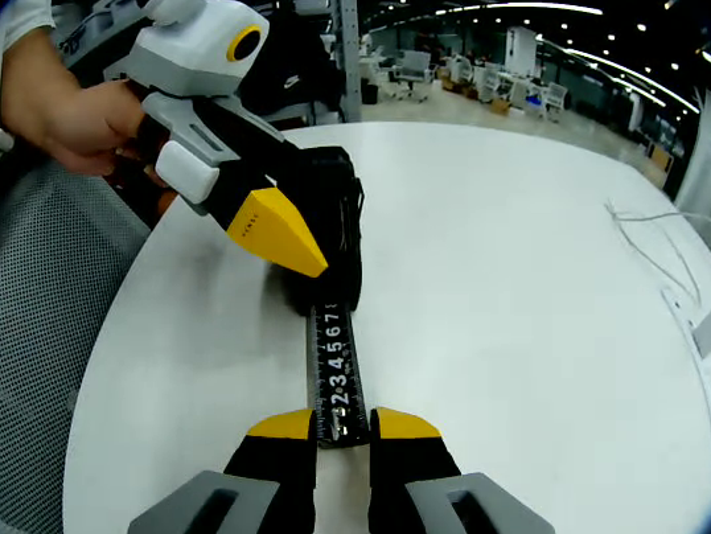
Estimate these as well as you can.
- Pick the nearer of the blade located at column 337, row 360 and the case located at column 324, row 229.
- the blade
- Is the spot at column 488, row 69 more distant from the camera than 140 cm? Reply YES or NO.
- YES
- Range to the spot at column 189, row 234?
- 24.2 cm
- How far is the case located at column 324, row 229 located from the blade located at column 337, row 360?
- 6.8 cm
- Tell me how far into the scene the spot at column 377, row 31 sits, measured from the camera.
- 351.3 cm
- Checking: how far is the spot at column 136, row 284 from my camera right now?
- 19.3 cm
